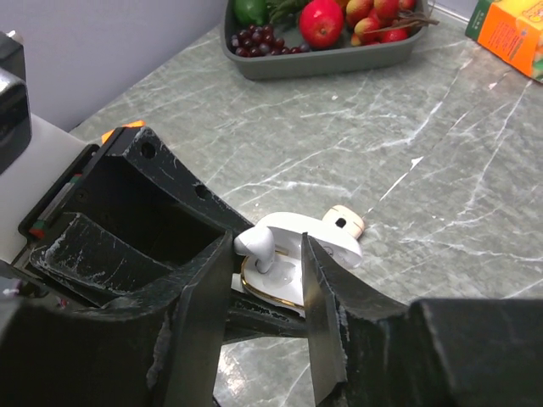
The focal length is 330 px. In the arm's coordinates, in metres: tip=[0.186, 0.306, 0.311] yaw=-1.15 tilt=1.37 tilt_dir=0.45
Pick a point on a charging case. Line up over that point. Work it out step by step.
Charging case: at (277, 287)
Where the gripper would land: (267, 245)
Gap right in the image ≈ 0.003 m
Gap up in the image ≈ -0.017 m
Image right, in the arm's axes = (cos(yaw), sin(yaw)) = (cos(-1.15), sin(-1.15)) = (0.408, -0.913)
Image up, in the arm's axes = (-sin(yaw), cos(yaw)) = (0.913, 0.408)
Move = gap right × image right + gap up × image up = 0.003 × (0.408, -0.913) + (-0.017) × (0.913, 0.408) = (-0.014, -0.010) m
New position = tip + move = (0.186, 0.306) + (-0.014, -0.010) = (0.172, 0.296) m
Length of the move = √((-0.014)² + (-0.010)²) = 0.017 m
Already lined up (within 0.02 m)? 0.017 < 0.02, so yes
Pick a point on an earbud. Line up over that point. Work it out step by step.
Earbud: at (255, 242)
Where the gripper would land: (267, 245)
Gap right in the image ≈ -0.005 m
Gap up in the image ≈ 0.001 m
Image right, in the arm's axes = (cos(yaw), sin(yaw)) = (cos(-1.15), sin(-1.15)) = (0.408, -0.913)
Image up, in the arm's axes = (-sin(yaw), cos(yaw)) = (0.913, 0.408)
Move = gap right × image right + gap up × image up = -0.005 × (0.408, -0.913) + 0.001 × (0.913, 0.408) = (-0.001, 0.005) m
New position = tip + move = (0.186, 0.306) + (-0.001, 0.005) = (0.185, 0.311) m
Length of the move = √((-0.001)² + 0.005²) = 0.005 m
Already lined up (within 0.02 m)? 0.005 < 0.02, so yes
